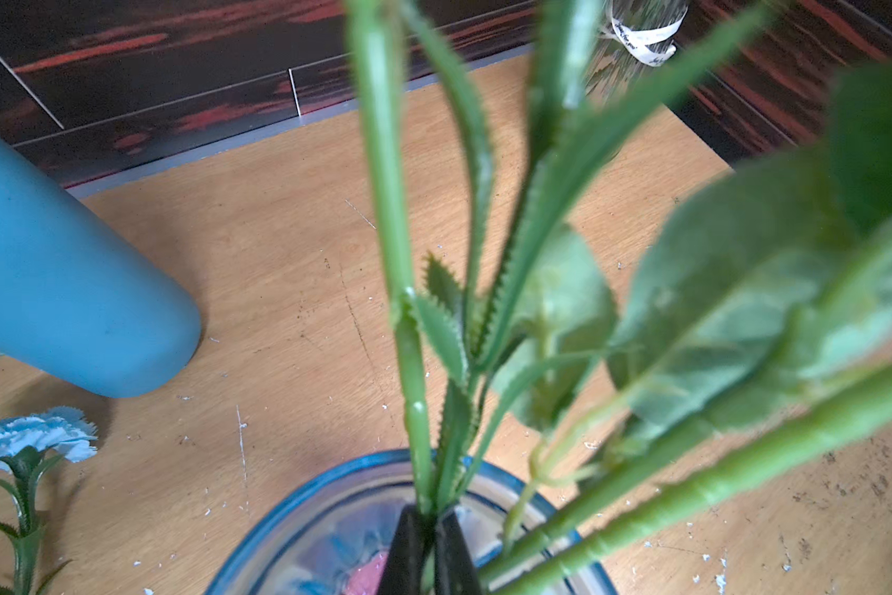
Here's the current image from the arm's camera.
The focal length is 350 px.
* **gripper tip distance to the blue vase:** 224 mm
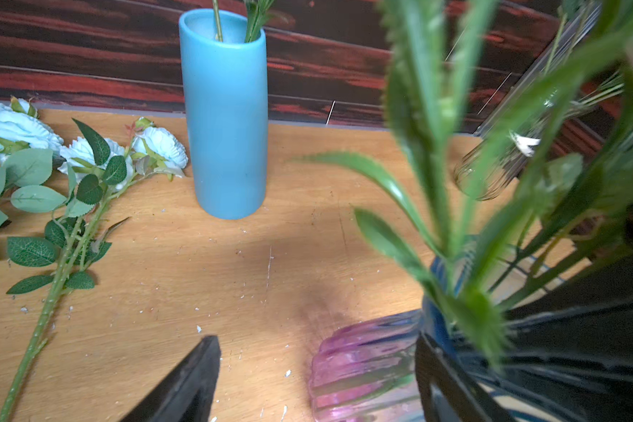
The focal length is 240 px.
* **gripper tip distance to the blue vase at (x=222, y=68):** 210 mm
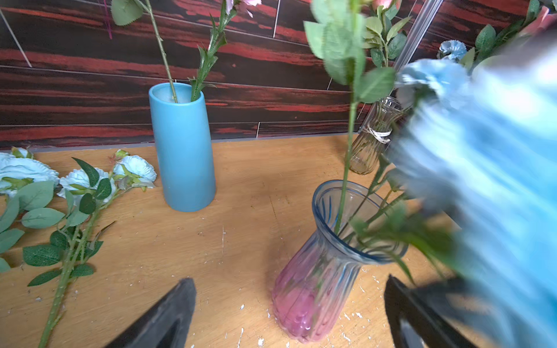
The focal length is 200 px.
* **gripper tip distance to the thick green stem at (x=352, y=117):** 167 mm
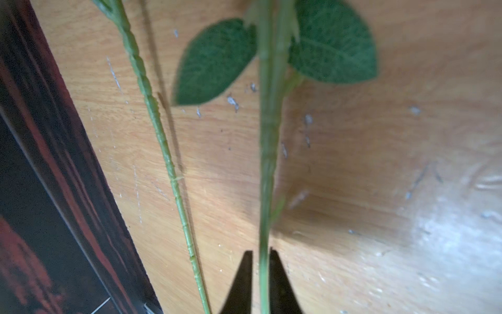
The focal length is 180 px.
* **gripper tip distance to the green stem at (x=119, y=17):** 136 mm
